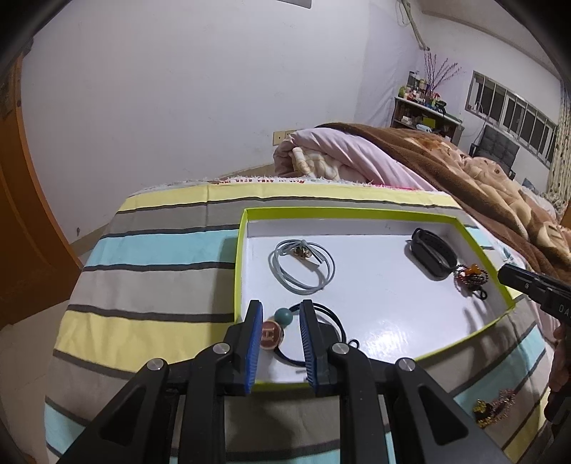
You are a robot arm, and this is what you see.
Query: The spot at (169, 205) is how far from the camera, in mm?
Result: Looks like 253mm.
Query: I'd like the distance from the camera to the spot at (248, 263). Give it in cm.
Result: That's 19.3cm.
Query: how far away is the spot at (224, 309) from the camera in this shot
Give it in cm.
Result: I'd estimate 16.1cm.
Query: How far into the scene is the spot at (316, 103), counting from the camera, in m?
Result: Roughly 1.237m from the viewpoint.
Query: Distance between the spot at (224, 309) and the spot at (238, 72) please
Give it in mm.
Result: Roughly 1171mm in a straight line.
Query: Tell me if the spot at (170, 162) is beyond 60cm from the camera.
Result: yes
